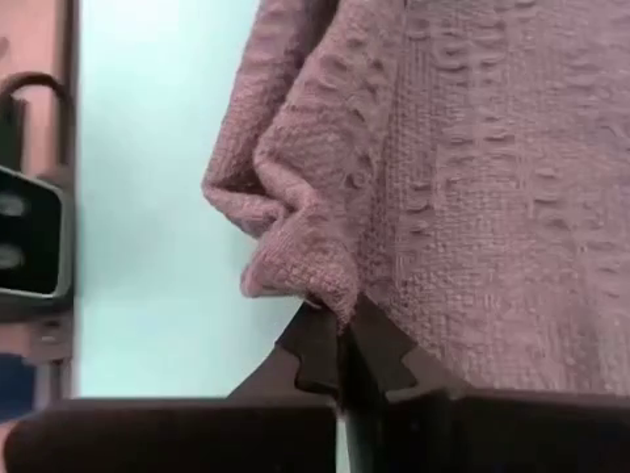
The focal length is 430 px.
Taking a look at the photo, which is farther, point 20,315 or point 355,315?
point 20,315

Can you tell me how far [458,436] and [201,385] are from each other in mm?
122

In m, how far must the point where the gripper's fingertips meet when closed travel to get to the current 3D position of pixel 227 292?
0.057

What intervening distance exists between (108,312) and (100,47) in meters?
0.140

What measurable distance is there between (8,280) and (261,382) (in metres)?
0.132

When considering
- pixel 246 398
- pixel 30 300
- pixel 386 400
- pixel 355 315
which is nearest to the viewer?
pixel 246 398

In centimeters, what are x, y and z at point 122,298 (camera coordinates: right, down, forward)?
(-7.7, 2.5, 16.6)

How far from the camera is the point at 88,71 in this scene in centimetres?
20.9

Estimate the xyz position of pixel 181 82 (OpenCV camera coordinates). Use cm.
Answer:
(-6.2, -7.2, 19.4)

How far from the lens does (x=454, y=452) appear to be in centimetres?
4.3

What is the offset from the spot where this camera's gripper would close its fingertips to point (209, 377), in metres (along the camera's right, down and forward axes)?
(-0.040, 0.030, 0.037)

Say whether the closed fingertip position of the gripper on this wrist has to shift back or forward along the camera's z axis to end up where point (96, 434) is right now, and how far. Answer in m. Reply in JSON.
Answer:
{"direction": "back", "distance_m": 0.077}

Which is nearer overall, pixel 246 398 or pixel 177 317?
pixel 246 398

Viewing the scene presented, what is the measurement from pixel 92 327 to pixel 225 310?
2.33 inches

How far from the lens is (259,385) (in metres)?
0.060

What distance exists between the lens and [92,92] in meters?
0.204

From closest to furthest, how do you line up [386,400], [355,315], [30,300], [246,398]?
1. [246,398]
2. [386,400]
3. [355,315]
4. [30,300]

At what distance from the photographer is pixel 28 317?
0.165 m

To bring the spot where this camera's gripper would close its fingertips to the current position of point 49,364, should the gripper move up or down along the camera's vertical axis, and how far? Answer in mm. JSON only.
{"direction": "down", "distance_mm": 34}

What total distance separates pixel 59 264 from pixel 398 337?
0.145 meters

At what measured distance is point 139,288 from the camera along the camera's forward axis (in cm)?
16.6

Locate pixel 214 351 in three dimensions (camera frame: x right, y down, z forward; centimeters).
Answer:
(-3.6, 4.1, 14.9)

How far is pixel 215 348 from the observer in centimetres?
15.0

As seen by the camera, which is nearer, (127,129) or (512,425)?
(512,425)

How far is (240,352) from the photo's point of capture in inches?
5.74

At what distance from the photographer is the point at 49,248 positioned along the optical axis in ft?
0.525

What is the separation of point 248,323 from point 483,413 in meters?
0.117
